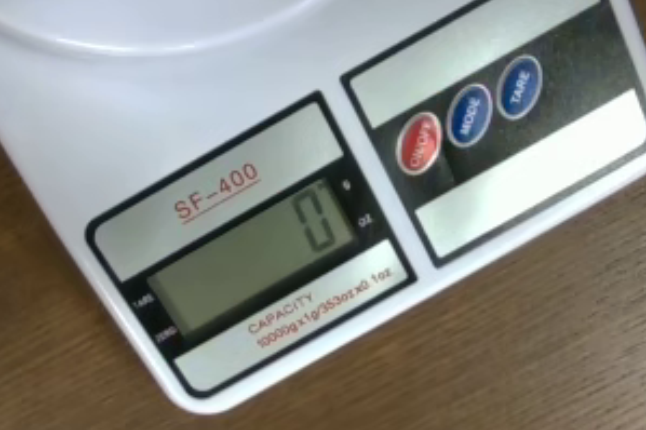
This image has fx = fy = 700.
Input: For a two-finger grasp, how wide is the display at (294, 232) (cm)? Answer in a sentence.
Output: The display at (294, 232) is approximately 1.8 centimeters in width.
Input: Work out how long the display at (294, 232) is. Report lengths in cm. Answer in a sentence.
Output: The longest side of the display at (294, 232) is approximately 5.1 centimeters.
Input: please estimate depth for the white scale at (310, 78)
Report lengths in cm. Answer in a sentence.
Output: Along the camera's viewing axis, the white scale at (310, 78) is 17.0 centimeters out.
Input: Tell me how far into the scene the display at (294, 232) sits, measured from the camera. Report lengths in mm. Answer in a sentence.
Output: Measured from the camera, the display at (294, 232) is 180 millimeters away.
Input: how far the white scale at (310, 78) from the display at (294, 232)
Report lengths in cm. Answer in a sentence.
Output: The direct distance between the white scale at (310, 78) and the display at (294, 232) works out to 3.8 centimeters.
